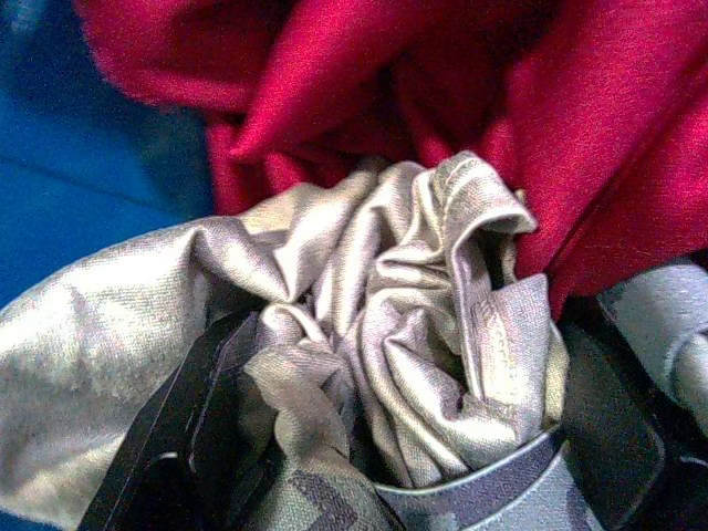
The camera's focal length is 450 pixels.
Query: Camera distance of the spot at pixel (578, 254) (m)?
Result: 0.078 m
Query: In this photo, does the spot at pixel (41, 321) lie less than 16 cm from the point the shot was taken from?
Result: yes
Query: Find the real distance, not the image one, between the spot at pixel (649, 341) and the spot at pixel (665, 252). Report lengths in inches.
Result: 0.6 in
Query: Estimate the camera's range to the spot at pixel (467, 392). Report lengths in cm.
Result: 7.8 cm
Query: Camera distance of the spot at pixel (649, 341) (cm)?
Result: 7.1 cm
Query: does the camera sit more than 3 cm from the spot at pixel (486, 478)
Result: yes
